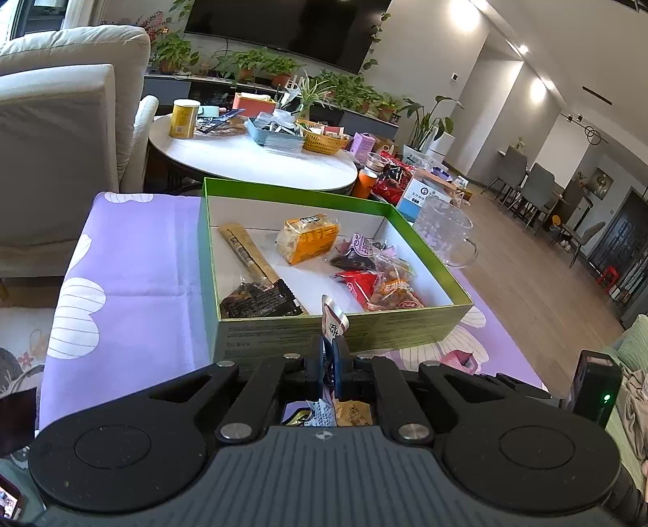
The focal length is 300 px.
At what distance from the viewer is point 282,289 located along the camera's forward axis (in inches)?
11.33

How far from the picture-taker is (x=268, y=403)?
0.072 meters

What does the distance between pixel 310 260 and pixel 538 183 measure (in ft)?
13.420

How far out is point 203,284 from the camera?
266 mm

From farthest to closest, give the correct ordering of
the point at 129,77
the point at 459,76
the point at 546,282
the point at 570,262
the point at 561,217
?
the point at 561,217 > the point at 570,262 > the point at 459,76 > the point at 546,282 > the point at 129,77

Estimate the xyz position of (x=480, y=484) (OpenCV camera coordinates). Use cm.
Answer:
(2.8, 3.9, 4.0)

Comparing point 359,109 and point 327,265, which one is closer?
point 327,265

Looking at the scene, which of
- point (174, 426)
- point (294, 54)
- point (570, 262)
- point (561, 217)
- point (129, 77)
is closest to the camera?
point (174, 426)

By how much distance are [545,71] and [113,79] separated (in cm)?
497.8

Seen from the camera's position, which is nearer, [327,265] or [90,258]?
[90,258]

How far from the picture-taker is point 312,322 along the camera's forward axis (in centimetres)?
22.1

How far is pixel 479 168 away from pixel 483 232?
6.256 feet

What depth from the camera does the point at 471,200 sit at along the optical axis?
333.8 centimetres

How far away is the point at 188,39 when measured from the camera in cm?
161.7

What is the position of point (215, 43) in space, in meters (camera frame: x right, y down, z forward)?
(-0.839, -1.762, 1.739)

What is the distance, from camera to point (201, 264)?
0.288 metres

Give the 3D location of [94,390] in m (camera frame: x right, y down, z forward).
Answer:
(-0.172, 0.089, 0.166)

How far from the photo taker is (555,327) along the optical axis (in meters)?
1.800

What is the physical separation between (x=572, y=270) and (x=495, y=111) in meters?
2.501

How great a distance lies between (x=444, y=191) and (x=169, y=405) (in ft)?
3.145

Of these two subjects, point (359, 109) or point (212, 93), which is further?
point (359, 109)

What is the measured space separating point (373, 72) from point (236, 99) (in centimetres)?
196.0

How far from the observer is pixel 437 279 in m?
0.369
